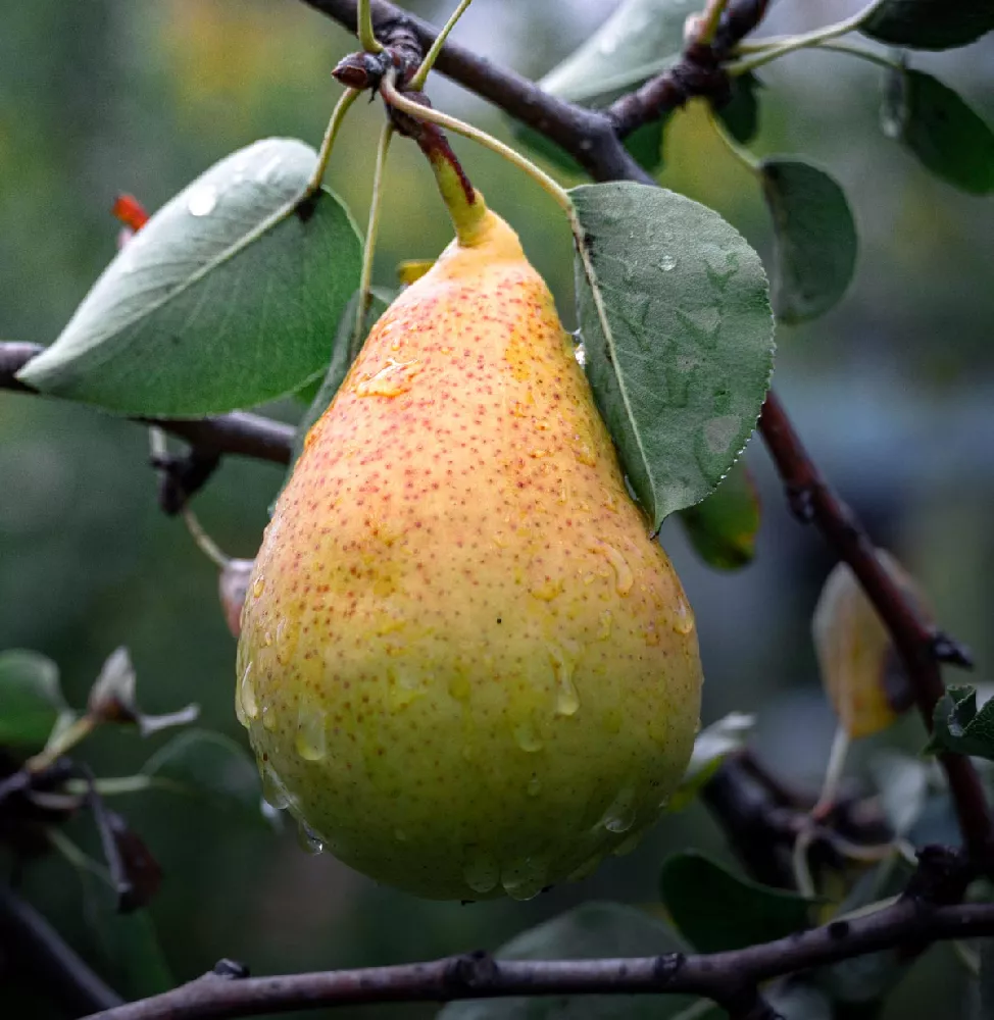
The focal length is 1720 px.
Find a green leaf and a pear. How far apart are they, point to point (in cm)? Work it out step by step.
Green leaf: at (671, 338), depth ~ 24.9 cm
Pear: at (465, 606), depth ~ 23.4 cm
Offset across the image ~ 4.8 cm
Depth offset = 24.9 - 23.4 = 1.5 cm
Straight-line distance = sqrt(offset across the image**2 + depth offset**2) = sqrt(4.8**2 + 1.5**2) = 5.0 cm
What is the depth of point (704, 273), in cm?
24.9
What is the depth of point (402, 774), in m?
0.23
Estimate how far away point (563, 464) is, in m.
0.25
